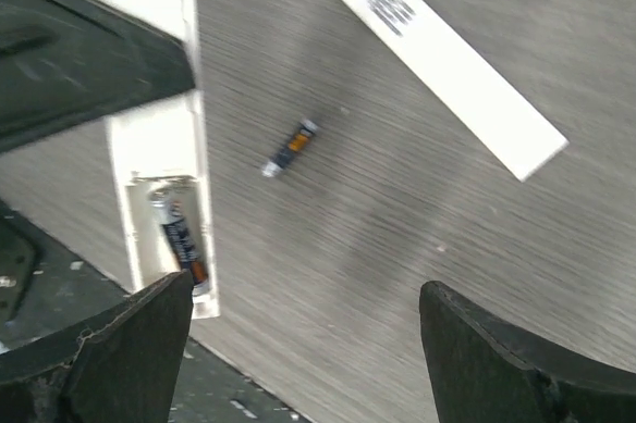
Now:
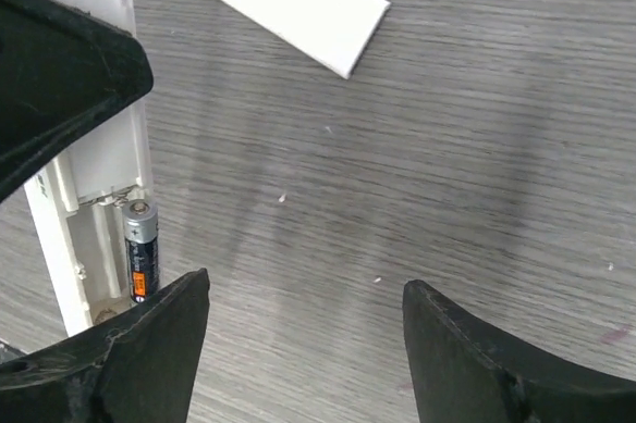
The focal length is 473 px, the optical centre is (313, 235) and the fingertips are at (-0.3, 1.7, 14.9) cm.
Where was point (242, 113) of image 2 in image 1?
[427, 179]
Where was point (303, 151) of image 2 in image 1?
[468, 220]
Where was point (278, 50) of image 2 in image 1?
[470, 144]
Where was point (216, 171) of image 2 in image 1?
[392, 214]
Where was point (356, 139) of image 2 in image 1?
[513, 223]
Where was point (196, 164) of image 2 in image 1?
[376, 205]
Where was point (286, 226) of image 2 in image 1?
[438, 269]
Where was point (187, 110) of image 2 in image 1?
[382, 164]
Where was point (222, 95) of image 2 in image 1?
[415, 161]
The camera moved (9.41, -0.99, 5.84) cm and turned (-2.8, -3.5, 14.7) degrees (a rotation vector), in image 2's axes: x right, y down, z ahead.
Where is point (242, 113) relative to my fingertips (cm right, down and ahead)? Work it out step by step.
In image 1: (427, 179)
Lens distortion: small
Corrected for the turn = (427, 179) rotated by (2.8, 3.5, -14.7) degrees = (437, 123)
Parallax in x = 437 - 242 = 195 px
Pixels from centre = 437 - 313 = 124 px
Depth = (focal length * move right - pixels from centre * move ahead) / parallax = (473 * 9.41 - 124 * 5.84) / 195 = (4450.93 - 724.16) / 195 = 3726.77 / 195 = 19.1 cm
Right of the camera = (x - centre x) * depth / focal length = (242 - 313) * 19.1 / 473 = -2.9 cm
Down from the camera = (y - centre y) * depth / focal length = (113 - 235) * 19.1 / 473 = -4.9 cm
From the fingertips = (right, down, depth) - fingertips = (-2.9, -4.9, 19.1) - (-0.3, 1.7, 14.9) = (-2.6, -6.6, 4.2) cm
Would closing now pinch that exact spot? no
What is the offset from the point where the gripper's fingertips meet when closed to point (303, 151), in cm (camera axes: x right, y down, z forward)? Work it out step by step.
In image 1: (468, 220)
Lens distortion: small
Corrected for the turn = (468, 220) rotated by (2.8, 3.5, -14.7) degrees = (489, 153)
Parallax in x = 489 - 303 = 186 px
Pixels from centre = 489 - 313 = 176 px
Depth = (focal length * move right - pixels from centre * move ahead) / parallax = (473 * 9.41 - 176 * 5.84) / 186 = (4450.93 - 1027.84) / 186 = 3423.09 / 186 = 18.4 cm
Right of the camera = (x - centre x) * depth / focal length = (303 - 313) * 18.4 / 473 = -0.4 cm
Down from the camera = (y - centre y) * depth / focal length = (151 - 235) * 18.4 / 473 = -3.3 cm
From the fingertips = (right, down, depth) - fingertips = (-0.4, -3.3, 18.4) - (-0.3, 1.7, 14.9) = (-0.1, -5.0, 3.5) cm
Would closing now pinch that exact spot? no
